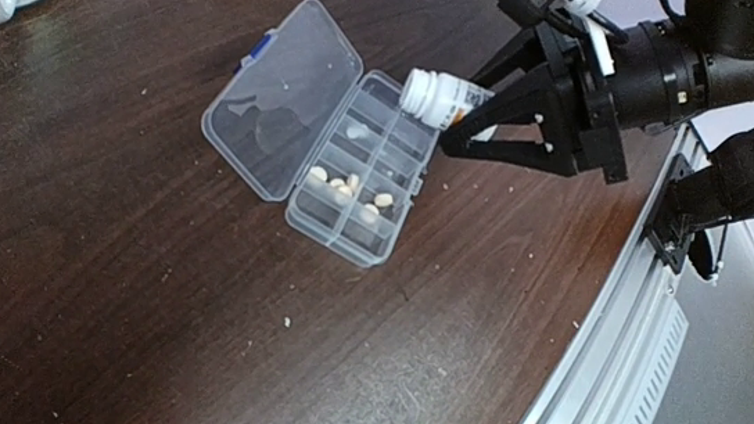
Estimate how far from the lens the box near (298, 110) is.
26.8cm.
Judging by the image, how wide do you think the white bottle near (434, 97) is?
3.9cm.
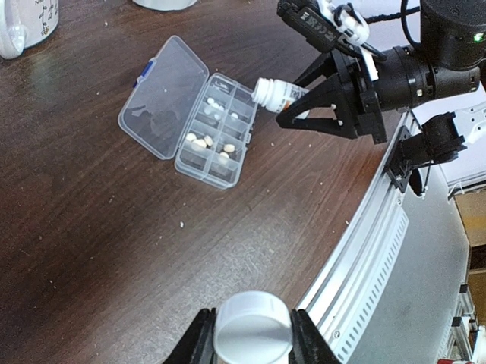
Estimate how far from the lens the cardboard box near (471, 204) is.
58.8cm.
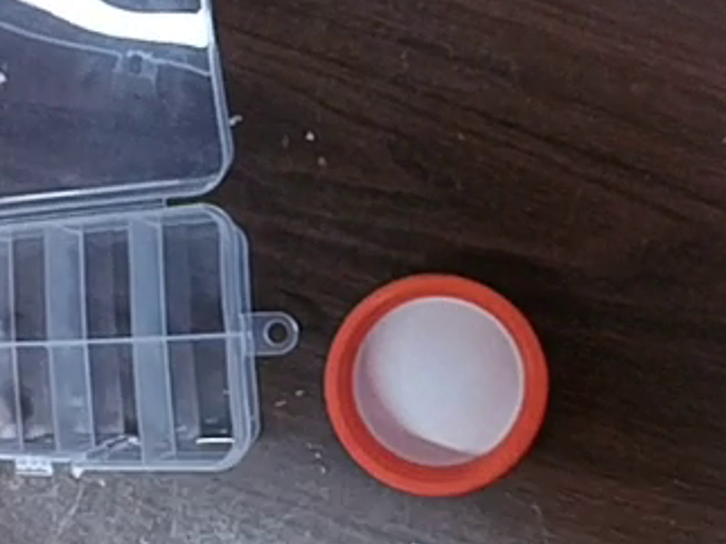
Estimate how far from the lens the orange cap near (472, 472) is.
17.0cm.
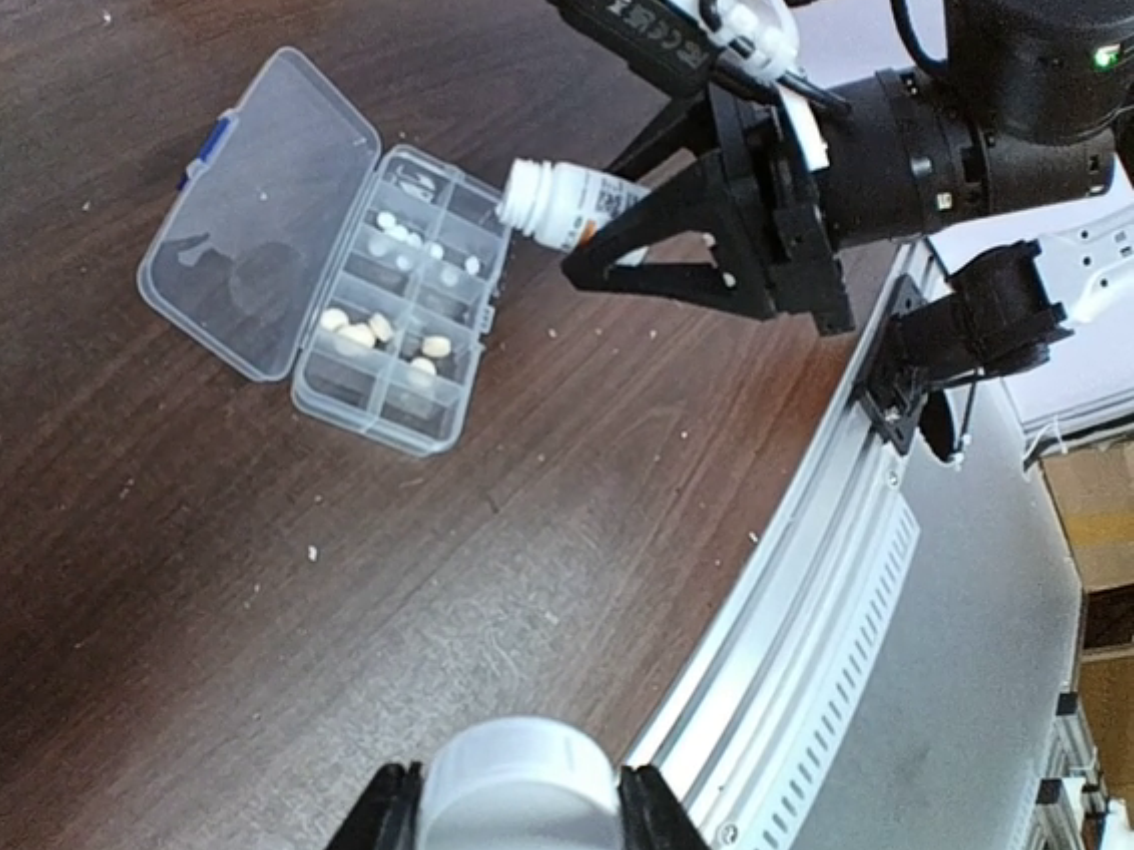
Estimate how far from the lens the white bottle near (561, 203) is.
23.2cm.
